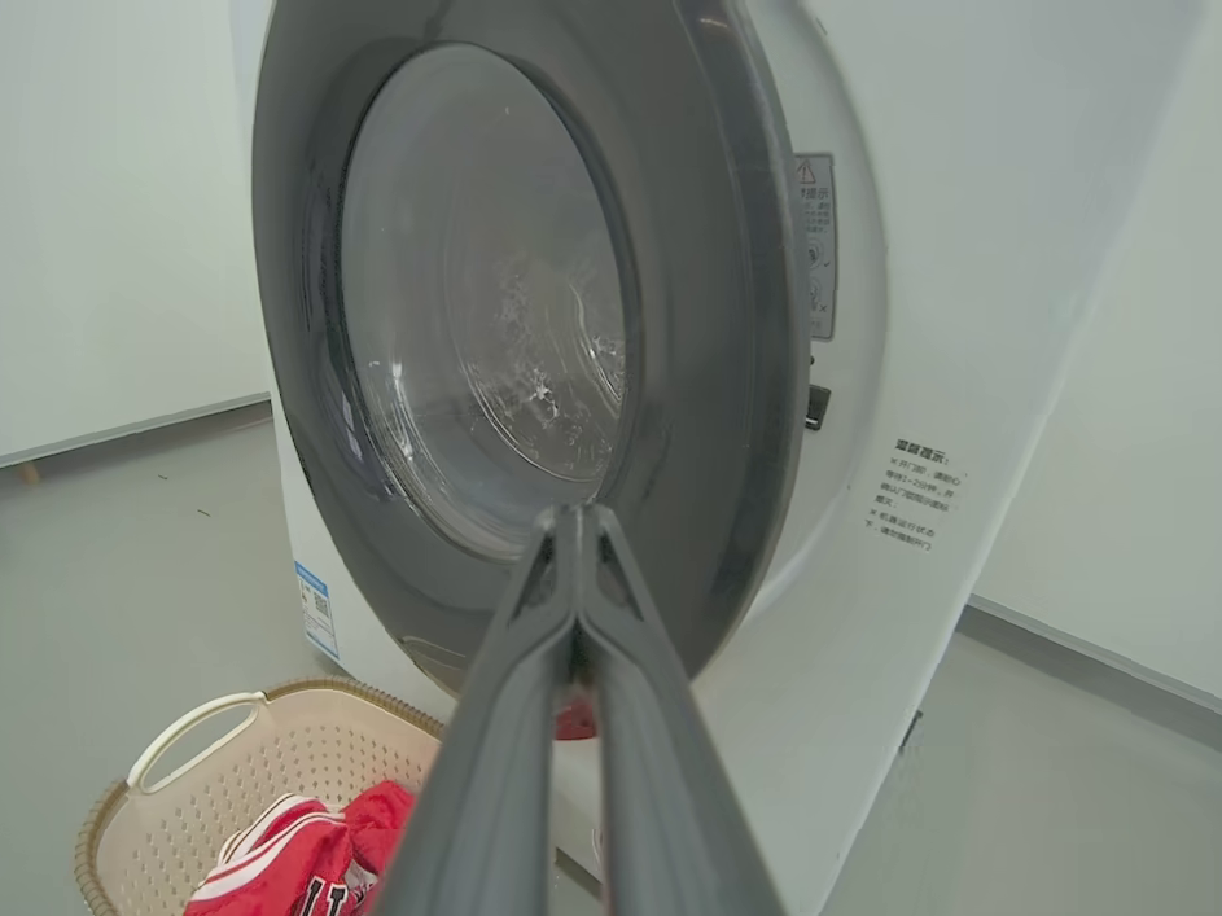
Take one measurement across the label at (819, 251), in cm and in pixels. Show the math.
Physical size ≈ 8.1 cm
Opposite edges: (812, 155), (826, 340)
Apparent size = sqrt((826 - 812)^2 + (340 - 155)^2) = 186 px
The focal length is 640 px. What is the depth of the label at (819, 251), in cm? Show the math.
Distance = focal length * physical size / apparent size = 640 * 8.1 / 186 = 27.9 cm
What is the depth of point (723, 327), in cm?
23.4
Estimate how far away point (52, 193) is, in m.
0.915
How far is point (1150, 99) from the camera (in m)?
0.199
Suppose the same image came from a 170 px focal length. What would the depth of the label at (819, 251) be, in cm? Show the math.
Distance = focal length * physical size / apparent size = 170 * 8.1 / 186 = 7.4 cm
